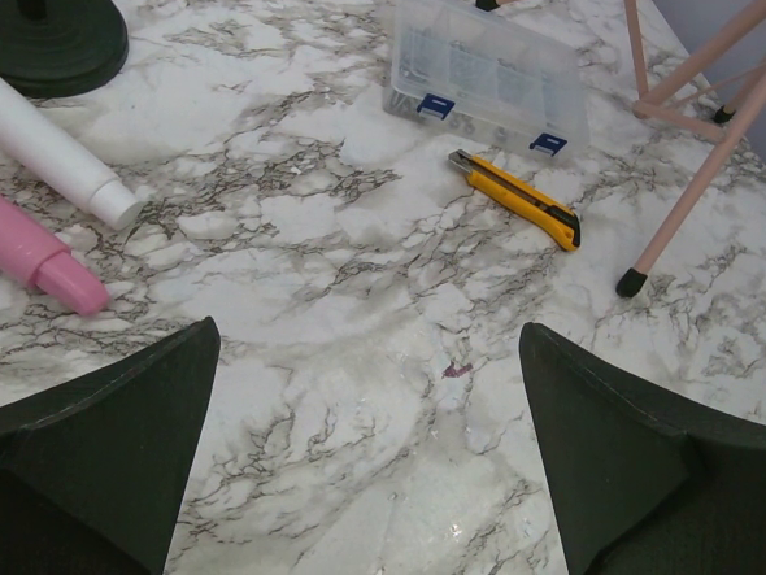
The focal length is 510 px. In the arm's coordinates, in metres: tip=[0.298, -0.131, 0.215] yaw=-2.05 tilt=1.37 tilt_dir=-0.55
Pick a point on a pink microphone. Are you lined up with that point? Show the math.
Pink microphone: pixel (24, 245)
Going straight down, the gripper lands at: (266, 441)
Gap right in the image ≈ -0.151 m
Gap up in the image ≈ 0.091 m
Image right, in the arm's axes = (cos(yaw), sin(yaw)) = (cos(-2.05), sin(-2.05)) = (-0.461, -0.887)
Image up, in the arm's axes = (-sin(yaw), cos(yaw)) = (0.887, -0.461)
Move = gap right · image right + gap up · image up = -0.151 · (-0.461, -0.887) + 0.091 · (0.887, -0.461) = (0.150, 0.092) m
Goal = tip + move = (0.298, -0.131) + (0.150, 0.092) = (0.448, -0.039) m
Length of the move = √(0.150² + 0.092²) = 0.176 m
Lined up (within 0.02 m)? 0.176 ≥ 0.02, so no
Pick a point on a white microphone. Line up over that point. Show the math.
White microphone: pixel (42, 142)
Going straight down, the gripper lands at: (266, 441)
Gap right in the image ≈ -0.160 m
Gap up in the image ≈ 0.159 m
Image right, in the arm's axes = (cos(yaw), sin(yaw)) = (cos(-2.05), sin(-2.05)) = (-0.461, -0.887)
Image up, in the arm's axes = (-sin(yaw), cos(yaw)) = (0.887, -0.461)
Move = gap right · image right + gap up · image up = -0.160 · (-0.461, -0.887) + 0.159 · (0.887, -0.461) = (0.215, 0.069) m
Goal = tip + move = (0.298, -0.131) + (0.215, 0.069) = (0.513, -0.062) m
Length of the move = √(0.215² + 0.069²) = 0.226 m
Already lined up (within 0.02 m)? 0.226 ≥ 0.02, so no
